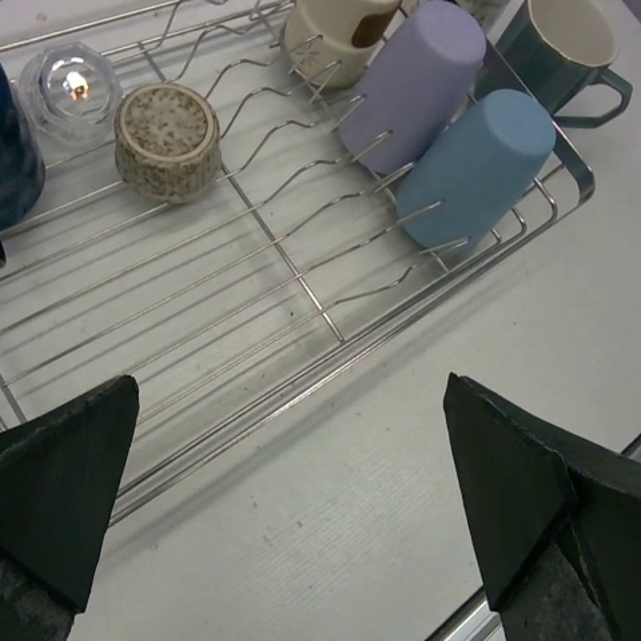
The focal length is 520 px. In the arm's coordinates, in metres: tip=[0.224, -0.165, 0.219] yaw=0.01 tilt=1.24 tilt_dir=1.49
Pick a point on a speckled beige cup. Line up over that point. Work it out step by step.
Speckled beige cup: at (166, 126)
Going straight down, the gripper lands at: (218, 480)
Gap right in the picture ≈ -0.054 m
Gap up in the picture ≈ 0.209 m
Picture right, in the arm's axes = (cos(yaw), sin(yaw)) = (cos(0.01), sin(0.01)) = (1.000, 0.010)
Picture up, in the arm's axes = (-sin(yaw), cos(yaw)) = (-0.010, 1.000)
Move = gap right × picture right + gap up × picture up = -0.054 × (1.000, 0.010) + 0.209 × (-0.010, 1.000) = (-0.056, 0.208) m
Goal = tip + move = (0.224, -0.165) + (-0.056, 0.208) = (0.168, 0.043) m
Distance to move = √((-0.056)² + 0.208²) = 0.215 m
Already lined up (within 0.02 m)? 0.215 ≥ 0.02, so no
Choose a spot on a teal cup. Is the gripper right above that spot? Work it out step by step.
Teal cup: at (557, 43)
Going straight down, the gripper lands at: (218, 480)
Gap right in the picture ≈ 0.243 m
Gap up in the picture ≈ 0.342 m
Picture right, in the arm's axes = (cos(yaw), sin(yaw)) = (cos(0.01), sin(0.01)) = (1.000, 0.010)
Picture up, in the arm's axes = (-sin(yaw), cos(yaw)) = (-0.010, 1.000)
Move = gap right × picture right + gap up × picture up = 0.243 × (1.000, 0.010) + 0.342 × (-0.010, 1.000) = (0.240, 0.344) m
Goal = tip + move = (0.224, -0.165) + (0.240, 0.344) = (0.464, 0.179) m
Distance to move = √(0.240² + 0.344²) = 0.419 m
Lined up (within 0.02 m)? 0.419 ≥ 0.02, so no
